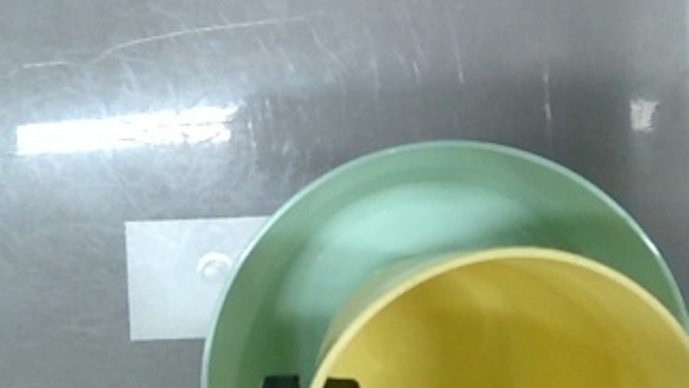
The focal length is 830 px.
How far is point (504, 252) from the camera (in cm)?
15.9
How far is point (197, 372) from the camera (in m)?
0.25
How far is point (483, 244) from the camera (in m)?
0.22
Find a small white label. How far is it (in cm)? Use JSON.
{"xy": [178, 261], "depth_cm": 24.7}
